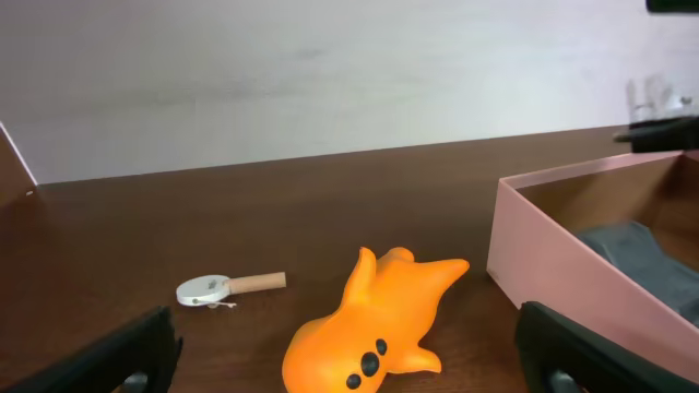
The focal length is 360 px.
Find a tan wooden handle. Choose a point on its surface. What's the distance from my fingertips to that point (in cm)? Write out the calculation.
Where the fingertips would meet: at (347, 323), depth ≈ 9.5 cm
Tan wooden handle: at (265, 282), depth ≈ 34.1 cm
Forward = object depth - fingertip depth = 34.1 - 9.5 = 24.6 cm
Right of the fingertips ≈ -8.1 cm
Down from the fingertips ≈ 4.8 cm
Straight-line distance = √(forward² + right² + down²) = √(24.6² + (-8.1)² + 4.8²) = 26.3 cm
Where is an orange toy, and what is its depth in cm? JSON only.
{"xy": [353, 345], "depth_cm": 21.4}
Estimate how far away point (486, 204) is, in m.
0.441
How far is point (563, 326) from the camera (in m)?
0.077
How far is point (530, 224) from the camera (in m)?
0.260
